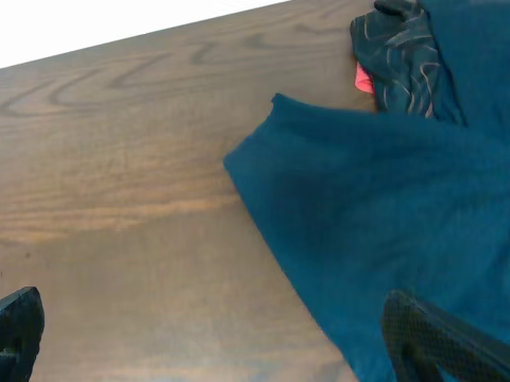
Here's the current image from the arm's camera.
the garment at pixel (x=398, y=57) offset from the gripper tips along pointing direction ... 0.374 metres.
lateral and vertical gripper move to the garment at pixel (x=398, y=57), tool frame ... Right 0.226 metres and up 0.045 metres.
